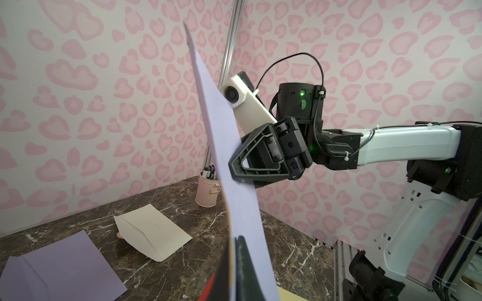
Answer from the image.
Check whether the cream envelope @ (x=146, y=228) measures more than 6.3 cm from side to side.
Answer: yes
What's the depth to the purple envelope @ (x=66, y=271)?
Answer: 35.3 cm
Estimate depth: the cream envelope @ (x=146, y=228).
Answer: 51.2 cm
